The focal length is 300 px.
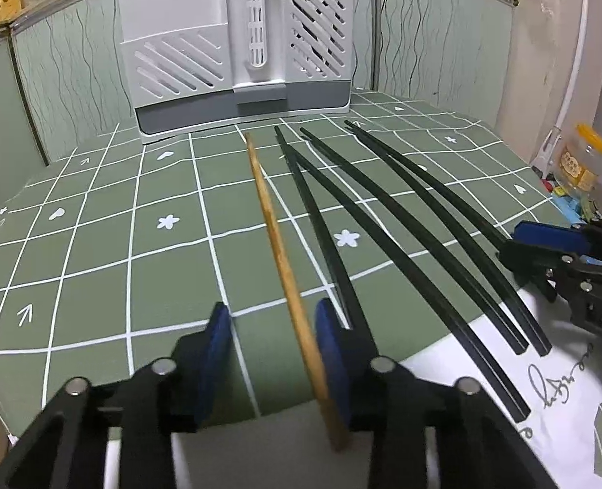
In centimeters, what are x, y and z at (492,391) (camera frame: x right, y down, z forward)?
(8.4, 6.3, 9.6)

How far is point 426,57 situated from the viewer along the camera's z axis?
560mm

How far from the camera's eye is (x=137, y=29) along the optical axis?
0.642 feet

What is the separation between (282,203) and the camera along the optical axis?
0.184 meters

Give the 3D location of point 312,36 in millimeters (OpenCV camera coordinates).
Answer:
(17, -213, 251)

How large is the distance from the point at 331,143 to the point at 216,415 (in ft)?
0.744

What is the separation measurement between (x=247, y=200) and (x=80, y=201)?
14.1 cm

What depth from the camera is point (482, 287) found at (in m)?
0.139

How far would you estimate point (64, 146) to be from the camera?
57.6cm

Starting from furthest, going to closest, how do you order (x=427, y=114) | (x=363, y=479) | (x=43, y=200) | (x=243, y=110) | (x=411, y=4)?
(x=411, y=4) → (x=427, y=114) → (x=243, y=110) → (x=43, y=200) → (x=363, y=479)

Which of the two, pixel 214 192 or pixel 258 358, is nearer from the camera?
pixel 258 358

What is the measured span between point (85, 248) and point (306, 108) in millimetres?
259

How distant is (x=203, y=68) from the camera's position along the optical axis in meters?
0.235

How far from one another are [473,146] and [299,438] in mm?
320

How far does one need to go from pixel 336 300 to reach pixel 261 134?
0.191m

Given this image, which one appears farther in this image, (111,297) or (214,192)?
(214,192)

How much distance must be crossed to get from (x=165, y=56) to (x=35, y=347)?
25.6 cm

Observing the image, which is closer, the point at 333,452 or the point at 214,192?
the point at 333,452

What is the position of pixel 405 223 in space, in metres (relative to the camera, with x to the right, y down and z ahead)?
(0.064, -0.013, 0.173)

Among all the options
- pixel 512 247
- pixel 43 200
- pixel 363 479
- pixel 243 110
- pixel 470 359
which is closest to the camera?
pixel 363 479

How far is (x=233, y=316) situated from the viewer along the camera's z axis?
0.414 ft

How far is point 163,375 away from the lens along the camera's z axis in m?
0.069

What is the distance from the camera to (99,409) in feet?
0.186
